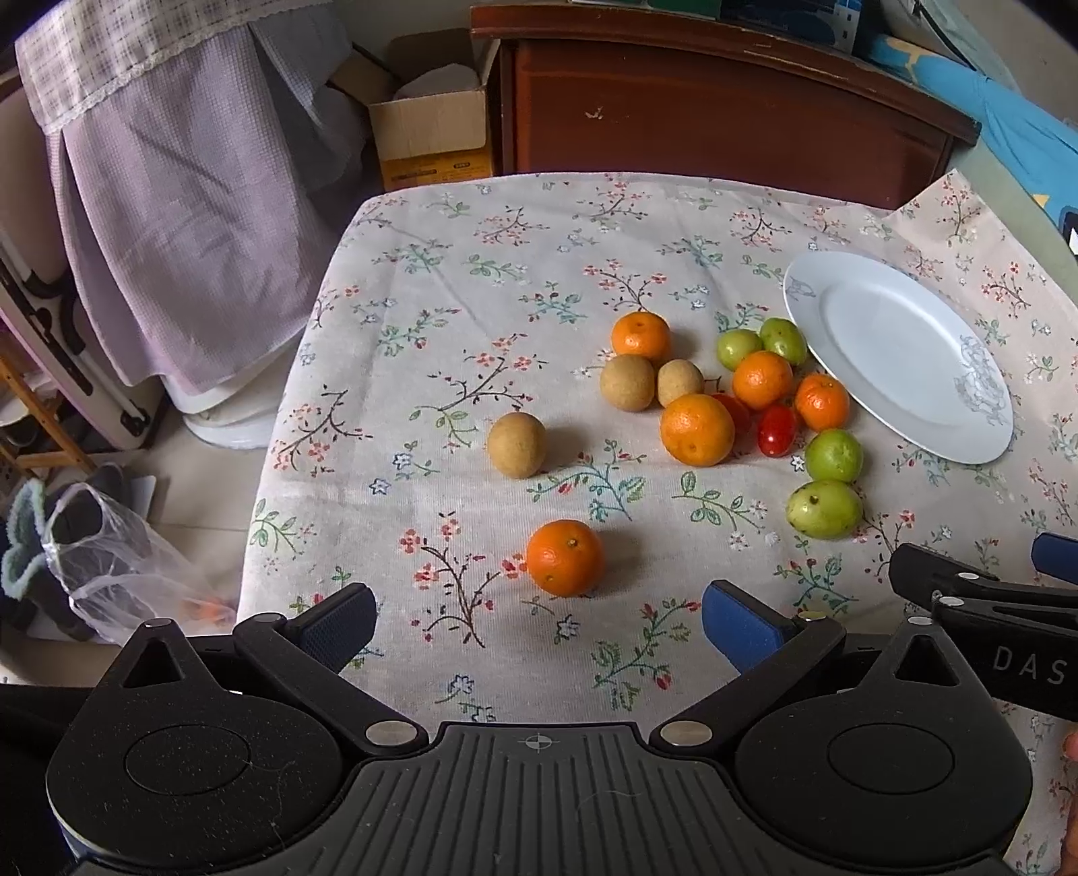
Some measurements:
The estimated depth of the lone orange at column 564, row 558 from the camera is 17.9 centimeters.
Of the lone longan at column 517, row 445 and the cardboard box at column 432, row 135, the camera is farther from the cardboard box.
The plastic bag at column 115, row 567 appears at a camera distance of 38.5 centimeters.
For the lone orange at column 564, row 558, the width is 2.9 centimeters.
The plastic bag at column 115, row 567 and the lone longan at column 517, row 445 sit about 49.0 centimeters from each other.
